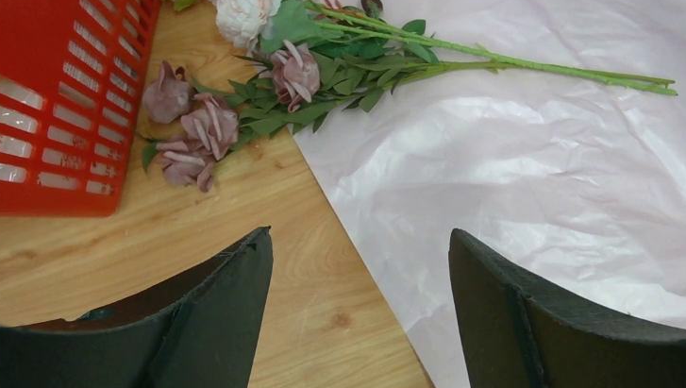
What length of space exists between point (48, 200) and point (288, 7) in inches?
8.59

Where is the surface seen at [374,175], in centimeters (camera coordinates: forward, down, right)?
(35.0, -1.6, 2.7)

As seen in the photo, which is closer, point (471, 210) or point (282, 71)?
point (282, 71)

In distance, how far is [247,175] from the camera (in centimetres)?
35.8

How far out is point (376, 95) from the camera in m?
0.341

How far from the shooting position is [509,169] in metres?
0.344

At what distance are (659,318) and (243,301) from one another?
0.340 metres

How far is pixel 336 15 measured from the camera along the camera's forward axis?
349mm

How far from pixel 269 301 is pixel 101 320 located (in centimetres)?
27.9

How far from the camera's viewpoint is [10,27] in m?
0.220

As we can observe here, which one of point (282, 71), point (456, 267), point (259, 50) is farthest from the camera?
point (259, 50)

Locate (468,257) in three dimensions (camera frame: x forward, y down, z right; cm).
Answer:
(12.0, 1.9, 3.7)

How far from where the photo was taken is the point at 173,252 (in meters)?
0.350

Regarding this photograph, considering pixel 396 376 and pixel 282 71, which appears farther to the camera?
pixel 396 376

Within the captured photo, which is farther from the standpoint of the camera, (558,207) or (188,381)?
(558,207)

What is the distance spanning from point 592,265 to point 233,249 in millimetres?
309

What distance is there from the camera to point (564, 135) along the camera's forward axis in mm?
345

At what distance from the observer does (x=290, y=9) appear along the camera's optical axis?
1.067 ft

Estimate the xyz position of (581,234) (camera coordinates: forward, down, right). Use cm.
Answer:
(32.5, 3.3, 19.7)

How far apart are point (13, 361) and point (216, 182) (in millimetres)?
324

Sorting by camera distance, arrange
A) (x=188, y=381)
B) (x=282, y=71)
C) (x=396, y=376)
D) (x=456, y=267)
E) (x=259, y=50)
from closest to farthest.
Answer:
(x=188, y=381)
(x=456, y=267)
(x=282, y=71)
(x=396, y=376)
(x=259, y=50)

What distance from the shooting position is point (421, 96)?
358mm

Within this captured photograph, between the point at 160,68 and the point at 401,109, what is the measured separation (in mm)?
200
